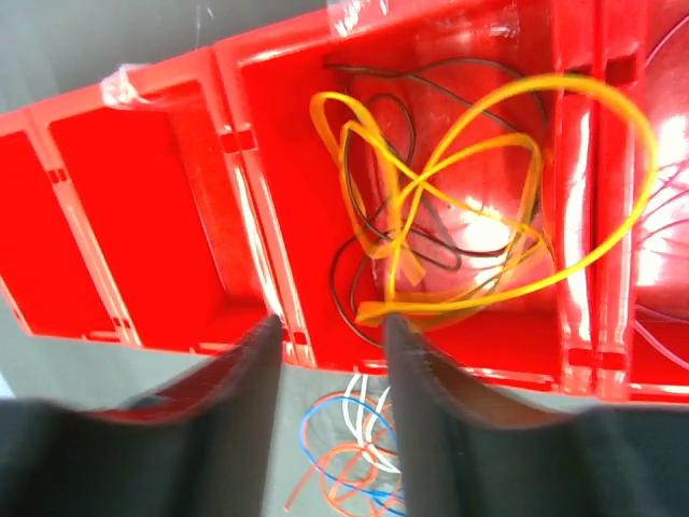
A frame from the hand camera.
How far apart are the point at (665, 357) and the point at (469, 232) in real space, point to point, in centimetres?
10.0 cm or so.
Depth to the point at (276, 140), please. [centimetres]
About 17.2 cm from the camera.
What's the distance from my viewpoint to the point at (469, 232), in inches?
8.6 in or so.
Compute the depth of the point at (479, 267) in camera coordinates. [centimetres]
Somewhere near 22.4 cm.
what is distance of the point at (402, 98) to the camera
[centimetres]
Estimated at 20.4 cm.
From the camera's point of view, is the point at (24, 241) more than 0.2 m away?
yes
